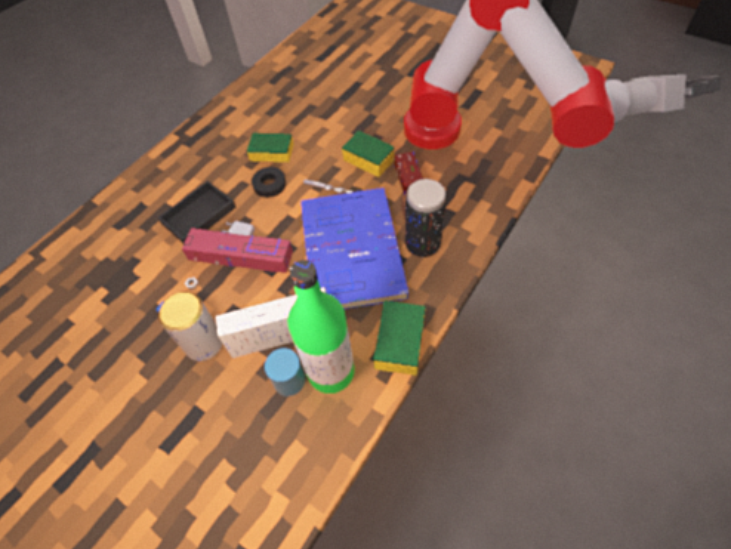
### From where this photo was taken, how far away is the box @ (407,170)?
A: 1009 mm
B: 1921 mm
C: 530 mm
A

### What's the z-distance of the book @ (354,247) from the camera?
A: 933 mm
B: 428 mm
C: 2032 mm
A

### Quick one: depth of the surface at (298,539)?
A: 1441 mm
B: 711 mm
C: 351 mm
D: 173 mm
B

### depth of the tray @ (197,210)
A: 346 mm
B: 1022 mm
C: 1758 mm
D: 594 mm
B

### What's the spatial distance between the sponge @ (270,147) and the box @ (407,170)?
A: 605 mm
B: 300 mm
B

### What's the camera depth reading for the surface at (514,397)?
A: 422 mm
B: 1549 mm
C: 220 mm
D: 809 mm
B

### Which object, the surface at (490,529) or the surface at (367,289), has more distance to the camera?
A: the surface at (490,529)
B: the surface at (367,289)
A

### distance from camera to the surface at (215,219)?
A: 2140 mm
B: 465 mm
C: 998 mm
C

